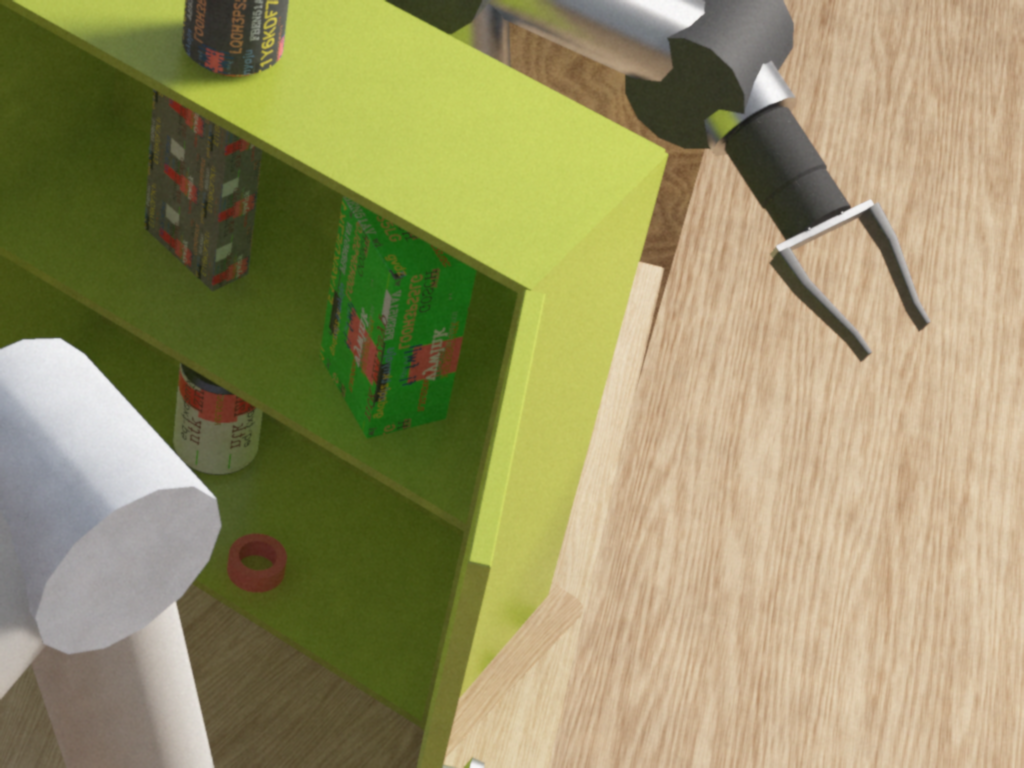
what is distance of the box @ (393, 322) to the camera
A rough figure will do. 6 feet.
What is the depth separation between the spot at (350, 565) and the spot at (841, 671), the farther of the two? A rough figure will do. 4 feet.
Between the spot at (837, 45) and the spot at (120, 345), which is further from where the shot was taken? The spot at (837, 45).
From where the camera stands, is the spot at (516, 32) or the spot at (217, 718) closer? The spot at (217, 718).
